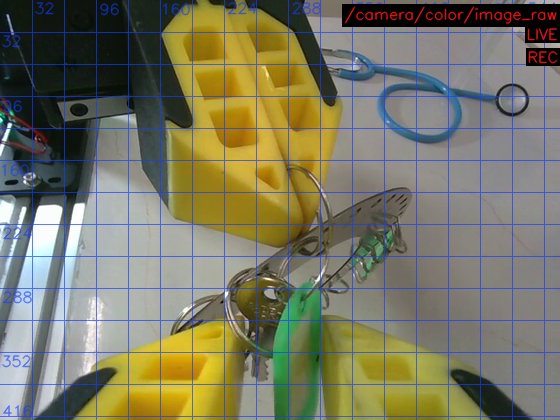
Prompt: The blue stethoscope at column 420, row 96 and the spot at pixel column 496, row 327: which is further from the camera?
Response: blue stethoscope at column 420, row 96

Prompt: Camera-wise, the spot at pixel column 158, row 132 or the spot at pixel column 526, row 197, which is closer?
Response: spot at pixel column 158, row 132

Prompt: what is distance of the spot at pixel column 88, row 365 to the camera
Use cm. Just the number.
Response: 23.8

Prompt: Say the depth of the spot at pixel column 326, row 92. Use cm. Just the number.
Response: 9.9

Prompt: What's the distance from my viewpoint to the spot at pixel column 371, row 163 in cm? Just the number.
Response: 39.0

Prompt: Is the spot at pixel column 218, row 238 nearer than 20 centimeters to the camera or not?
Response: No.

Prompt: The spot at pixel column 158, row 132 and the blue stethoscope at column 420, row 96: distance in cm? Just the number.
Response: 47.6

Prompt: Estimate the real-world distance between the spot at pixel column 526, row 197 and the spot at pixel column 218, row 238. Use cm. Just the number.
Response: 34.8

